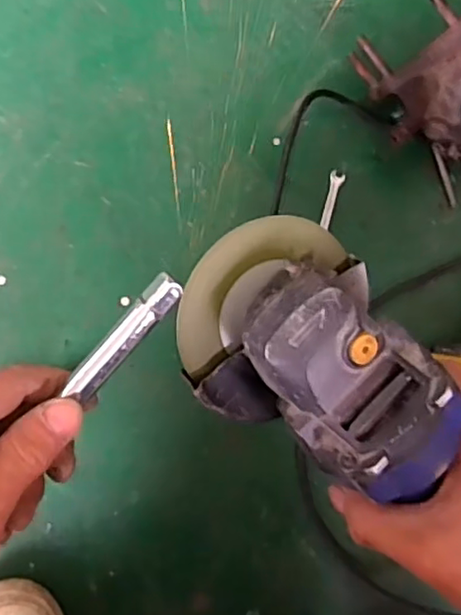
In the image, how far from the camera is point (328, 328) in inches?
10.56

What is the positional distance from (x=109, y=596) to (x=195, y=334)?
352mm

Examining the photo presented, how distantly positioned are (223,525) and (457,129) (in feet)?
1.313

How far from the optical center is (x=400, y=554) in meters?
0.289

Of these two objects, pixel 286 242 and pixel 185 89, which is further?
pixel 185 89

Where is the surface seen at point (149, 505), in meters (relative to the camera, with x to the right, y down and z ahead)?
(-0.073, 0.176, 0.557)

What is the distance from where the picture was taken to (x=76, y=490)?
1.817 ft

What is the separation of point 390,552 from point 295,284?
0.430ft

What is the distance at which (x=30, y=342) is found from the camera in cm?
54.8

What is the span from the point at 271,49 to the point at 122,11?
153 mm

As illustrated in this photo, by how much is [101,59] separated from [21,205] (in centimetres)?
16.4

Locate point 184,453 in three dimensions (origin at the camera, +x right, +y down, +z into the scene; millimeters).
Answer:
(-42, 131, 558)

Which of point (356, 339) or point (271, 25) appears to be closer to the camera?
point (356, 339)

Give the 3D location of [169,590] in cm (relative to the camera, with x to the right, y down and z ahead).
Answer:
(-5.5, 24.8, 55.2)

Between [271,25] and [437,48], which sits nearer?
[437,48]

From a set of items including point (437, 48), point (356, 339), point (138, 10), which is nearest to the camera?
point (356, 339)

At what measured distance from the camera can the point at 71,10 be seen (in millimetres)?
583

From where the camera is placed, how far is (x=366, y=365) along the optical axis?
0.899ft

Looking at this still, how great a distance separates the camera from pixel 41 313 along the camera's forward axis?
551 mm

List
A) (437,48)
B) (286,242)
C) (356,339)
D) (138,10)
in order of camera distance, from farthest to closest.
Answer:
(138,10), (437,48), (286,242), (356,339)

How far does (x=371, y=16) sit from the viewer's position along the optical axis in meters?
0.624

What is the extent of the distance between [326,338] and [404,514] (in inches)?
3.71

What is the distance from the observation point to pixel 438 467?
0.277m
